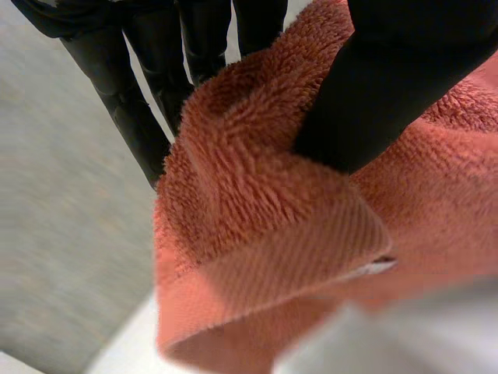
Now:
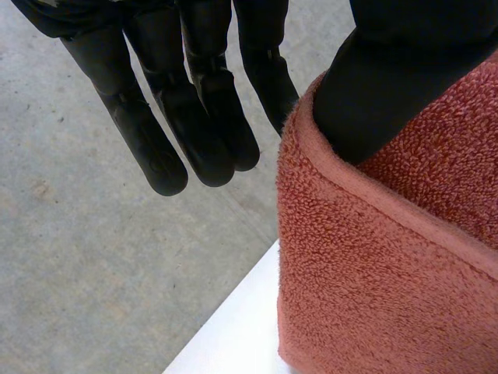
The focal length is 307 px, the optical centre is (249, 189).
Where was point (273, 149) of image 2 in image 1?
hidden
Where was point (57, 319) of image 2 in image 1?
[38, 229]
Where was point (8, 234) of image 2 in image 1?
out of view
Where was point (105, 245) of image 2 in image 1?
[83, 152]
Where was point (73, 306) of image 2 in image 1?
[54, 217]
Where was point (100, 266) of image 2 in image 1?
[80, 175]
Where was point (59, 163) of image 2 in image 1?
[13, 51]
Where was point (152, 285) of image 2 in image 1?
[140, 195]
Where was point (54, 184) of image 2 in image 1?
[11, 78]
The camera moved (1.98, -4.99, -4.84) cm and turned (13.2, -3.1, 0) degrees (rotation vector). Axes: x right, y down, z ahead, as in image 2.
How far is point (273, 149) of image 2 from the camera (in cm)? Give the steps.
Same point in image 1: hidden, so can't triangulate
Estimated depth ≈ 73.7 cm
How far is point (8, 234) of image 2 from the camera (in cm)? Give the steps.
Same point in image 1: out of view, so can't triangulate
Estimated depth ≈ 53.7 cm
